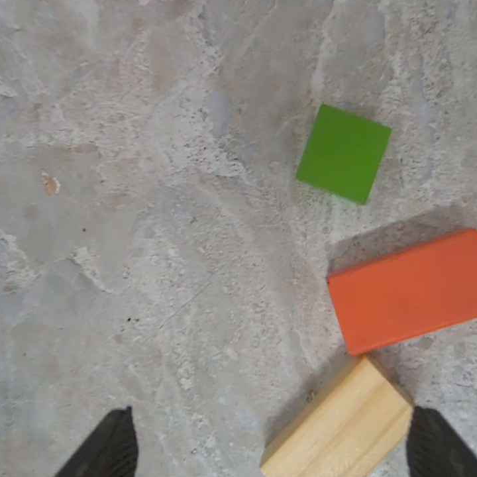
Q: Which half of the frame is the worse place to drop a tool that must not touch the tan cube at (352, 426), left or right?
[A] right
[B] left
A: A
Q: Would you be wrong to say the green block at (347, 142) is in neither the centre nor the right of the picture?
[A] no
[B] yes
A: B
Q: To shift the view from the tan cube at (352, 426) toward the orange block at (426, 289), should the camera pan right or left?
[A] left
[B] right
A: B
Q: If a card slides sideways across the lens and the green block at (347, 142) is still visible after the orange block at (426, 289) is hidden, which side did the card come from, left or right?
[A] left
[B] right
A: B
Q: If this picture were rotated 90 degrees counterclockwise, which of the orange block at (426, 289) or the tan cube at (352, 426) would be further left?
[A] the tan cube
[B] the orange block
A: B
